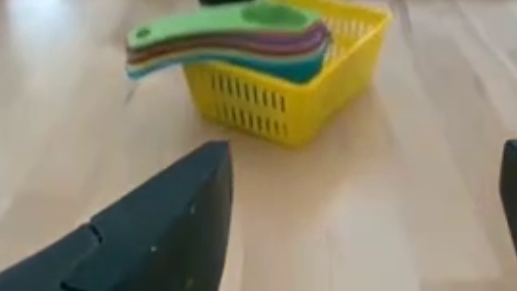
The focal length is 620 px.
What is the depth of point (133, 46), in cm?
41.0
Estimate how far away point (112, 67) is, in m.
0.531
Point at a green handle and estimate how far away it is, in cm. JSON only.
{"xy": [246, 18], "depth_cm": 45.4}
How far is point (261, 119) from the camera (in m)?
0.434
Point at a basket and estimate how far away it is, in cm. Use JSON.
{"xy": [274, 108], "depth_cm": 42.1}
